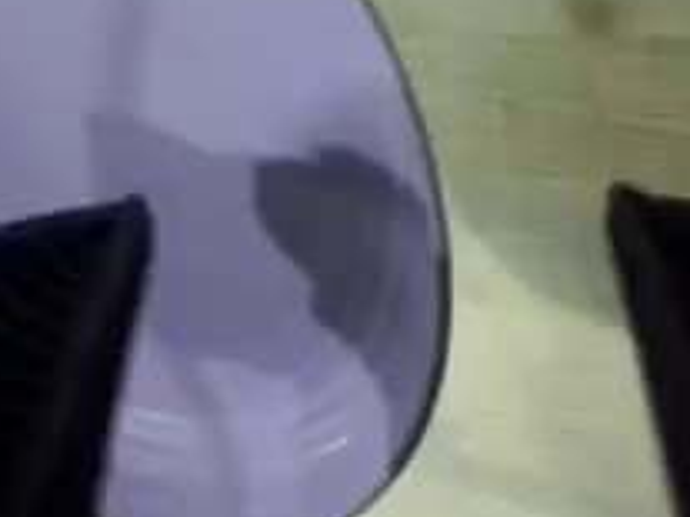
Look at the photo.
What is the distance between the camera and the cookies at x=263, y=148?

Can't see any cookies

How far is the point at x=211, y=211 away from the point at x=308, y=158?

Around 0.032m

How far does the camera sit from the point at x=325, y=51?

Around 0.200m

